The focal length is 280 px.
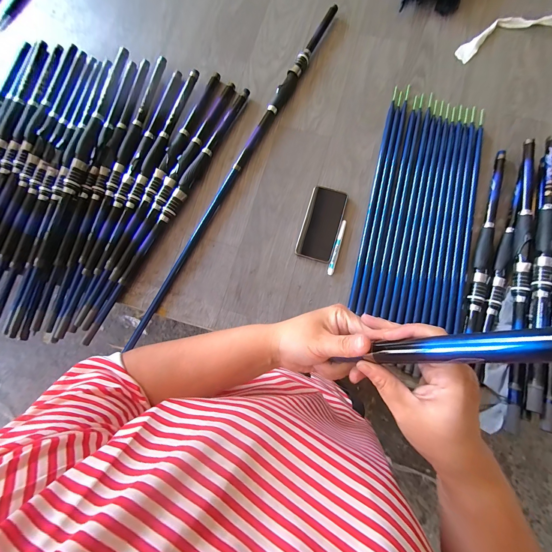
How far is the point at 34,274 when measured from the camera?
21.52 inches

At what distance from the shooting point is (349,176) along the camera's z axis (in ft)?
2.018

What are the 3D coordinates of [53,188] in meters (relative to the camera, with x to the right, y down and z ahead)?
(-0.470, -0.185, 0.584)

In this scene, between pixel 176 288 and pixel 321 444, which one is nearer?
pixel 321 444

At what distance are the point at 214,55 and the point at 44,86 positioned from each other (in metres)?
0.408

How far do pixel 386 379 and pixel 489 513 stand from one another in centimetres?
12.0

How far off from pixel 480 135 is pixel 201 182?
2.086 feet

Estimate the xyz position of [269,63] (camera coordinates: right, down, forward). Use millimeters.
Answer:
(-17, -529, 690)

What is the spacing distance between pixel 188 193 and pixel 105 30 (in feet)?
1.690

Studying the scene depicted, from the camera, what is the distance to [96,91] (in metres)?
0.648

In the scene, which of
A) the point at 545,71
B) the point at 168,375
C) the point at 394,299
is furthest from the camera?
the point at 545,71

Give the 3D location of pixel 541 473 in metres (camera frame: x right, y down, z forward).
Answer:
(1.118, 0.832, 1.164)

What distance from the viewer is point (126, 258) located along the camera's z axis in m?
0.561

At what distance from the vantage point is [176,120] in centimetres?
63.0

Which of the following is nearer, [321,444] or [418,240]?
[321,444]

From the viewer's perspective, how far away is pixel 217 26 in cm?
72.0

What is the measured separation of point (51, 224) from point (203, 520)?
2.003 feet

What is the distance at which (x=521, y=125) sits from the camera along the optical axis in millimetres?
635

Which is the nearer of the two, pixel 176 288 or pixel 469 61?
pixel 176 288

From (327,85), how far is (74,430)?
0.790 metres

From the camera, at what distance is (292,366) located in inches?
11.52

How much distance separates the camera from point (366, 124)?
0.638 metres

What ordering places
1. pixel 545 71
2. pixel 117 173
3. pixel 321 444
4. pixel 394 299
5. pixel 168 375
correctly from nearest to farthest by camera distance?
pixel 321 444
pixel 168 375
pixel 394 299
pixel 117 173
pixel 545 71
